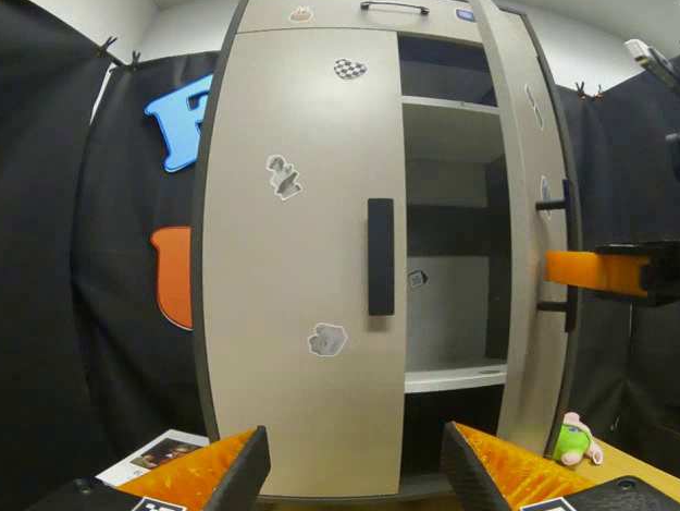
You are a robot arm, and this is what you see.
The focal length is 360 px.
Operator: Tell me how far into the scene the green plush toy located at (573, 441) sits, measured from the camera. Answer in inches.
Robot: 18.9 inches
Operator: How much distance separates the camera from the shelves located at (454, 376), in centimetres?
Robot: 46.6 centimetres
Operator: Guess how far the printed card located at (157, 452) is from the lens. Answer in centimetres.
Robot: 46.9 centimetres
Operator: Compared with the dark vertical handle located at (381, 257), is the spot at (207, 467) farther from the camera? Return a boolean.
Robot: False
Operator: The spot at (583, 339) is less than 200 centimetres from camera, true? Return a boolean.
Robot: True
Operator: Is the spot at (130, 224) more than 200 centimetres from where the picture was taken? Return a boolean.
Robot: False
